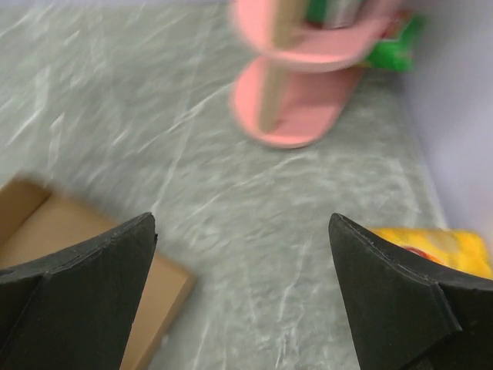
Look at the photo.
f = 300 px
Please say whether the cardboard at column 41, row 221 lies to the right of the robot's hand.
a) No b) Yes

a

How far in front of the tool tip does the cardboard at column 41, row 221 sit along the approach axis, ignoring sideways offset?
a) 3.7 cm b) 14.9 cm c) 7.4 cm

b

